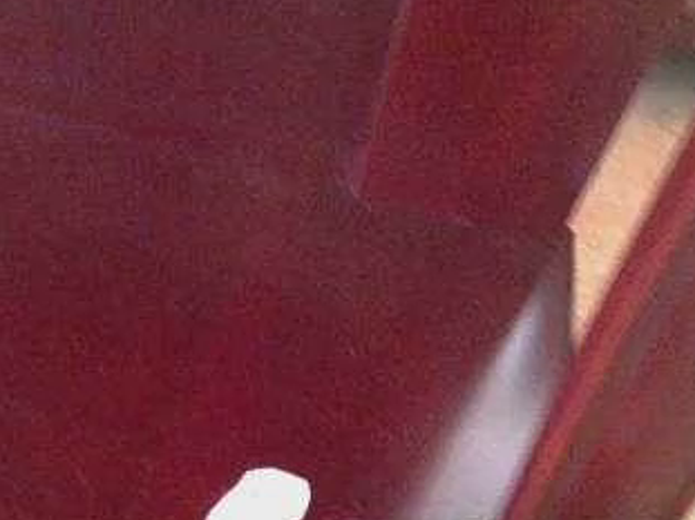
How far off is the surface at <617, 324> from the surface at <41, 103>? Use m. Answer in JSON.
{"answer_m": 0.564}
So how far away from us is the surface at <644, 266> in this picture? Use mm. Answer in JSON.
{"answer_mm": 345}
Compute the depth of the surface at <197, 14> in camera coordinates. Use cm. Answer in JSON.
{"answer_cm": 68.7}
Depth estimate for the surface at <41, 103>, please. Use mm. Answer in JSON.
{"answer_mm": 752}
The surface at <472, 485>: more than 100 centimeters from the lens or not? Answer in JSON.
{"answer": false}
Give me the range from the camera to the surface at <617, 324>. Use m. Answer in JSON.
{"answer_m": 0.358}
